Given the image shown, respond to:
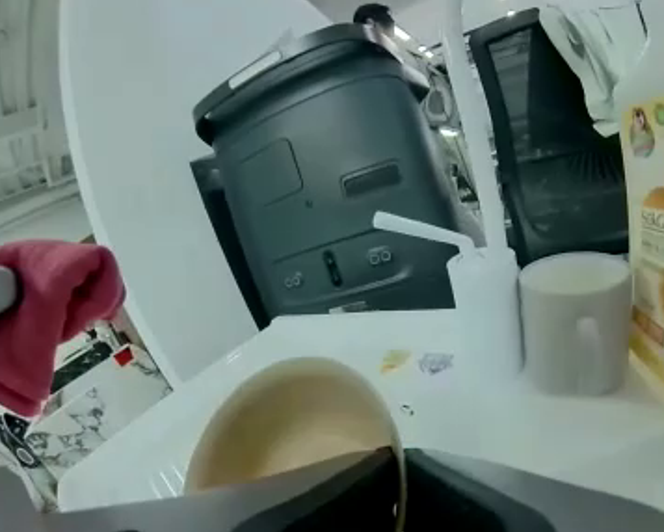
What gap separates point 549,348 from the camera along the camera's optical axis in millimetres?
152

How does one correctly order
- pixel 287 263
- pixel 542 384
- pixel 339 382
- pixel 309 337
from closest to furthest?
pixel 339 382 → pixel 542 384 → pixel 309 337 → pixel 287 263

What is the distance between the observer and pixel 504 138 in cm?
60.5

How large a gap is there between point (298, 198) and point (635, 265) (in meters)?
0.624

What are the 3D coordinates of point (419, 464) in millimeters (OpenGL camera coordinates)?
(29, -70, -81)

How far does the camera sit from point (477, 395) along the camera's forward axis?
0.662 feet

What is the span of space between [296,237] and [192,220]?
26.9cm

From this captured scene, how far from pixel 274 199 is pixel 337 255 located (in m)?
0.205

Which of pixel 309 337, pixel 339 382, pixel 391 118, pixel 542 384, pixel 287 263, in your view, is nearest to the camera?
pixel 339 382

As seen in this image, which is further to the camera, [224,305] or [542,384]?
[224,305]

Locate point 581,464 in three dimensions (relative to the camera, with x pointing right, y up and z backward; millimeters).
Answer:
(157, -126, -108)

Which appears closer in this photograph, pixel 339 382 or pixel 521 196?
pixel 339 382

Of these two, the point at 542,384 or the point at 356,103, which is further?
the point at 356,103

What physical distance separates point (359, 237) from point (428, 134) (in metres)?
0.288

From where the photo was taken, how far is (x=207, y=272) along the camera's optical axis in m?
0.715

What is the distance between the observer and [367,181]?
598mm

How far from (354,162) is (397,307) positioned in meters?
0.339

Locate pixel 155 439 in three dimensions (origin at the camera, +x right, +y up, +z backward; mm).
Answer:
(-263, -231, -337)

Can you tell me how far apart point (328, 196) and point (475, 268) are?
476 mm

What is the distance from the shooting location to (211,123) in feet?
2.253

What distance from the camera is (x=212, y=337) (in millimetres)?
697

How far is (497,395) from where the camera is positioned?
189mm

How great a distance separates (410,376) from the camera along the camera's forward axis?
0.267 metres
